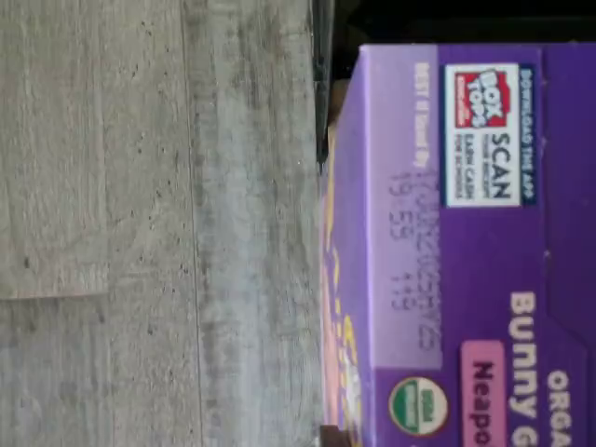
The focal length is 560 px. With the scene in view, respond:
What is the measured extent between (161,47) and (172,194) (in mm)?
99

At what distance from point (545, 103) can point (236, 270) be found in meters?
0.290

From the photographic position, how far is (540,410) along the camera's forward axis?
0.097 meters

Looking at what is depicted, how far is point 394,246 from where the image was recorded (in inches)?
3.98

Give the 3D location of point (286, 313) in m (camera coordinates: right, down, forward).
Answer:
(-0.013, 0.052, 0.369)

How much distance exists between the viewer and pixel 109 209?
37.2 cm

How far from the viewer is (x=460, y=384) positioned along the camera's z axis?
0.099 m

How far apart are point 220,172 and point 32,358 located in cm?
17.1

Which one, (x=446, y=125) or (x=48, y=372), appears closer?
(x=446, y=125)

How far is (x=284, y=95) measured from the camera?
376 mm

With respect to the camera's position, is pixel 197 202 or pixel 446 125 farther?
pixel 197 202

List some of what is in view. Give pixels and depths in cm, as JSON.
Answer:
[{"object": "purple box", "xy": [466, 270], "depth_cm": 9.9}]

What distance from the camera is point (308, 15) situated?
378mm

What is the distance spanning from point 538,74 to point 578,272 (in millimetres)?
35

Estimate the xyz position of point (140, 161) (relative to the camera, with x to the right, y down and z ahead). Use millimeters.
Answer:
(-110, -48, 373)

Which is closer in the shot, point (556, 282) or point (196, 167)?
point (556, 282)

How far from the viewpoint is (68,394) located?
1.200 feet

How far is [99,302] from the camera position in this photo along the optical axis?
14.51 inches
